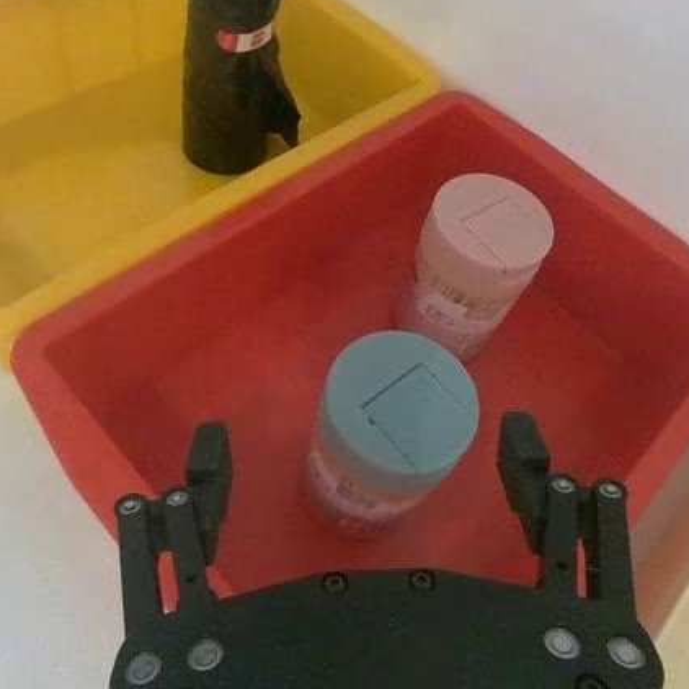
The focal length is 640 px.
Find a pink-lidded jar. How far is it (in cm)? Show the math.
Pixel: (487, 239)
Edges: (421, 237), (524, 288)
Apparent size = √((524 − 421)² + (288 − 237)²) = 115 px
Physical size ≈ 4.6 cm
Depth = focal length × physical size / apparent size = 640 × 4.6 / 115 = 25.6 cm
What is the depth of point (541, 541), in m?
0.14
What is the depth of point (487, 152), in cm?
31.3
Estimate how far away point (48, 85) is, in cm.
35.0
